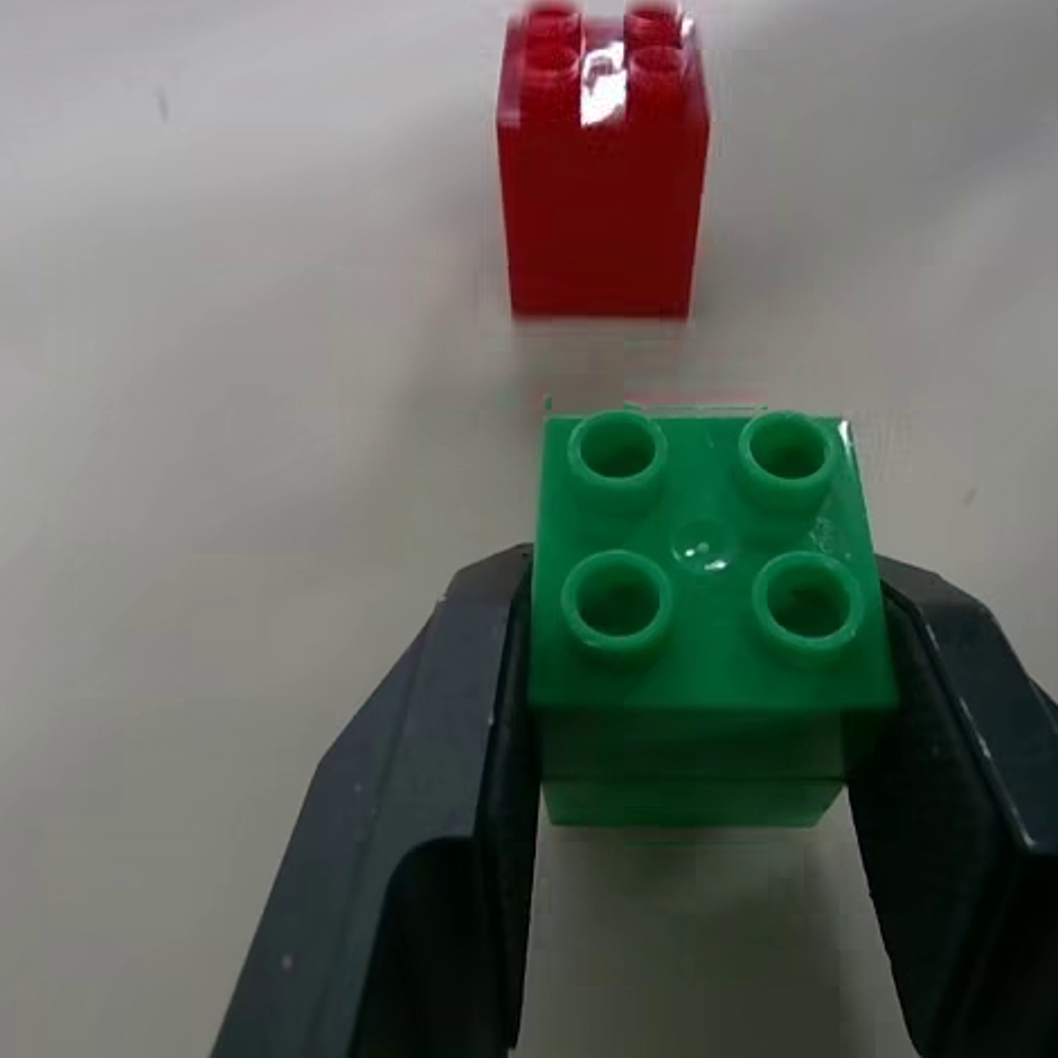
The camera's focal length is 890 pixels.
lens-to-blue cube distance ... no blue cube in view
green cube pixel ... 707,608
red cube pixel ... 599,154
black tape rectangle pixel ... can't see any black tape rectangle
